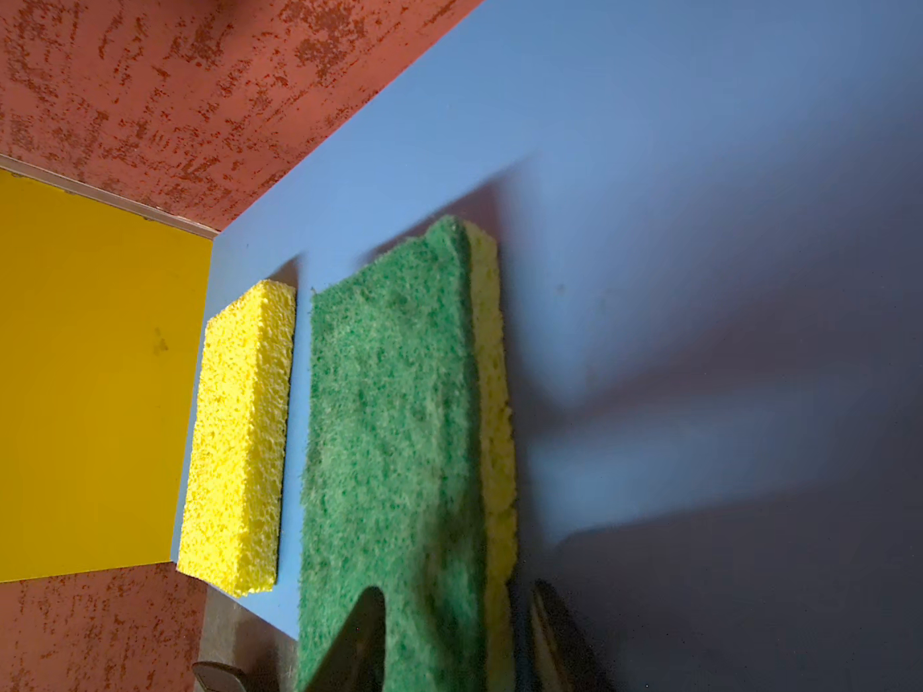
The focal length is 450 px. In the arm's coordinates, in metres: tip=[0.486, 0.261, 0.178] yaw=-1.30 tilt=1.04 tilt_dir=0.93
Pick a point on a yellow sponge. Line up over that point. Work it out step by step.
Yellow sponge: at (243, 383)
Going straight down, the gripper lands at: (444, 612)
Gap right in the picture ≈ -0.124 m
Gap up in the picture ≈ 0.067 m
Picture right, in the arm's axes = (cos(yaw), sin(yaw)) = (cos(-1.30), sin(-1.30)) = (0.267, -0.964)
Picture up, in the arm's axes = (-sin(yaw), cos(yaw)) = (0.964, 0.267)
Move = gap right × picture right + gap up × picture up = -0.124 × (0.267, -0.964) + 0.067 × (0.964, 0.267) = (0.031, 0.137) m
New position = tip + move = (0.486, 0.261) + (0.031, 0.137) = (0.517, 0.398) m
Length of the move = √(0.031² + 0.137²) = 0.140 m
Lined up before moving (within 0.02 m)? 0.140 ≥ 0.02, so no
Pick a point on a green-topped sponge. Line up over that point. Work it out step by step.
Green-topped sponge: at (411, 452)
Going straight down, the gripper lands at: (444, 612)
Gap right in the picture ≈ -0.009 m
Gap up in the picture ≈ 0.032 m
Picture right, in the arm's axes = (cos(yaw), sin(yaw)) = (cos(-1.30), sin(-1.30)) = (0.267, -0.964)
Picture up, in the arm's axes = (-sin(yaw), cos(yaw)) = (0.964, 0.267)
Move = gap right × picture right + gap up × picture up = -0.009 × (0.267, -0.964) + 0.032 × (0.964, 0.267) = (0.028, 0.017) m
New position = tip + move = (0.486, 0.261) + (0.028, 0.017) = (0.514, 0.278) m
Length of the move = √(0.028² + 0.017²) = 0.033 m
Lined up before moving (within 0.02 m)? 0.033 ≥ 0.02, so no
